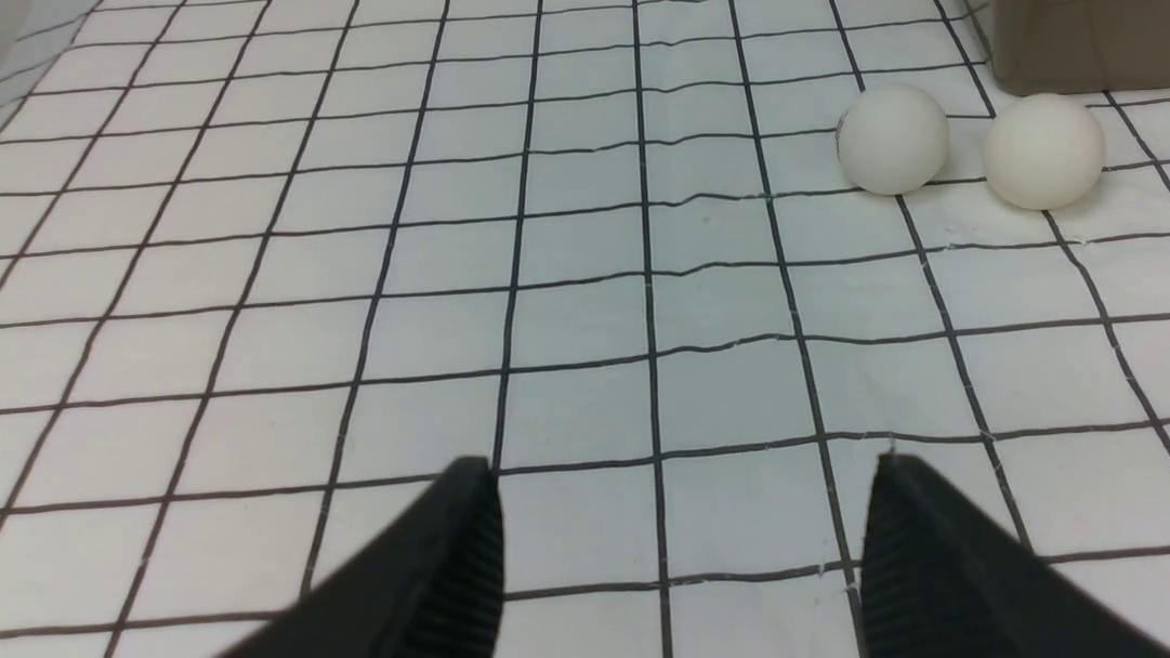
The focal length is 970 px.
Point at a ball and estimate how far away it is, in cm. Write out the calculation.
Pixel: (891, 131)
Opposite edges: (836, 140), (947, 140)
Apparent size = 947 - 836 = 111 px
True size ~ 3.9 cm
Distance from the camera = focal length * true size / apparent size = 970 * 3.9 / 111 = 34.1 cm
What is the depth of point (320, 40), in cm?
47.4
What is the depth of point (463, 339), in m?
0.32
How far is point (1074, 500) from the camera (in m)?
0.26
